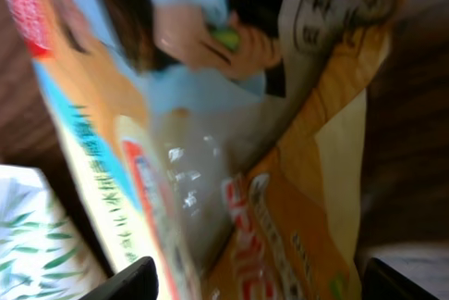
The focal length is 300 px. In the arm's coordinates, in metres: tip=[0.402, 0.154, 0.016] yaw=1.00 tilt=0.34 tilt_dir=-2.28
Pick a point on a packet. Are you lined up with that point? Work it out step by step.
Packet: pixel (33, 270)
Where the gripper would land: (278, 233)
Gap right in the picture: about -0.114 m
Gap up in the picture: about -0.034 m
Picture right, in the arm's axes = (cos(yaw), sin(yaw)) = (cos(1.00), sin(1.00)) = (0.540, 0.841)
Picture up, in the arm's axes = (-sin(yaw), cos(yaw)) = (-0.841, 0.540)
Move = gap right * picture right + gap up * picture up = -0.114 * (0.540, 0.841) + (-0.034) * (-0.841, 0.540) = (-0.033, -0.114) m
New position = tip + move = (0.402, 0.154) + (-0.033, -0.114) = (0.369, 0.040) m
Length of the move = sqrt((-0.033)^2 + (-0.114)^2) = 0.119 m
Lined up (within 0.02 m)? 0.119 >= 0.02, so no
